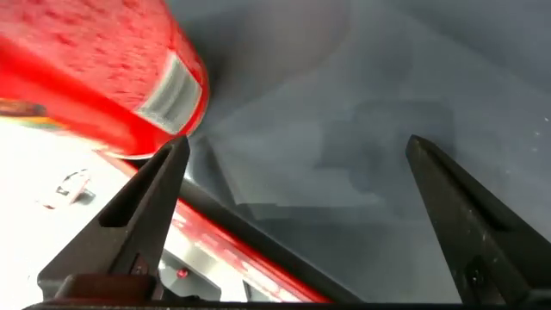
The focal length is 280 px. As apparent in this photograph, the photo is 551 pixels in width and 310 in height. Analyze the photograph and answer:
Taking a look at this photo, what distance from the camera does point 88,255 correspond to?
0.222 feet

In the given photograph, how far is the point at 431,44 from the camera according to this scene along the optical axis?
0.148 meters

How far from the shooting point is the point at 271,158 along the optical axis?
13.5 centimetres

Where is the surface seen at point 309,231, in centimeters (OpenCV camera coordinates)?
(1.5, 3.4, 12.9)

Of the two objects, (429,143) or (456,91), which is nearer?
(429,143)

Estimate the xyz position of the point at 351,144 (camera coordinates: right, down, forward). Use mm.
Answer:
(37, -6, 137)

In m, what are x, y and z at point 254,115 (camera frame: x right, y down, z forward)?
(-0.011, -0.021, 0.139)

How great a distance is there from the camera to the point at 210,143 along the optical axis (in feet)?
0.452

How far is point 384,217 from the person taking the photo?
0.426 feet

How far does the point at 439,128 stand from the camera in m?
0.139

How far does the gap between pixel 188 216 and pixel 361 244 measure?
8.1 centimetres

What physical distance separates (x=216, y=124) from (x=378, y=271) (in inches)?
3.98

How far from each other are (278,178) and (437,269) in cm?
8.1

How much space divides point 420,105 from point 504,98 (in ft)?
0.140

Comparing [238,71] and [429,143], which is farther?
[238,71]

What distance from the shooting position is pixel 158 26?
0.303 ft

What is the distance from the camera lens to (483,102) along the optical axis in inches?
5.58

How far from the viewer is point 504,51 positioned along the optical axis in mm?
147

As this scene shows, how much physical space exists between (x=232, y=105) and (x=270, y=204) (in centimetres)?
5.2

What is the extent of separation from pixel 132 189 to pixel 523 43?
0.650ft
